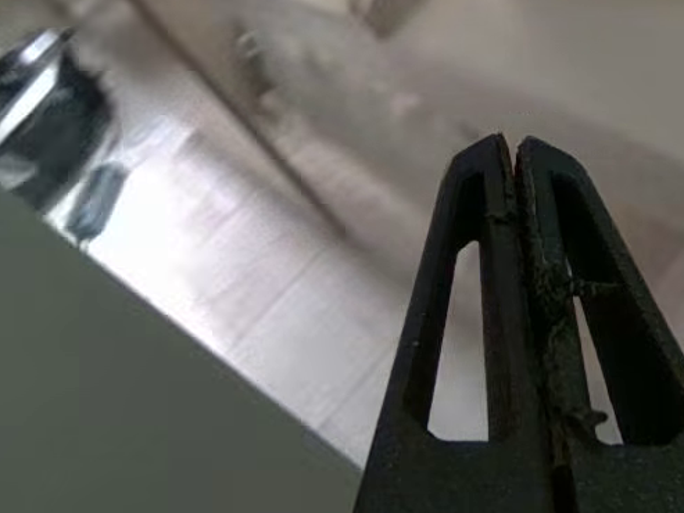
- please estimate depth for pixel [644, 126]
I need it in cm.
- 47.8 cm
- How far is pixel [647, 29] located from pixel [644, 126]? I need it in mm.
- 78 mm
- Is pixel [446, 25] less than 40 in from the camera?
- yes
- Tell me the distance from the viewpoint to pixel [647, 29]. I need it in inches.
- 20.4 in
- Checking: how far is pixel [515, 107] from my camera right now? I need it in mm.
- 561 mm
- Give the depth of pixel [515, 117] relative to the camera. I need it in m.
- 0.566 m
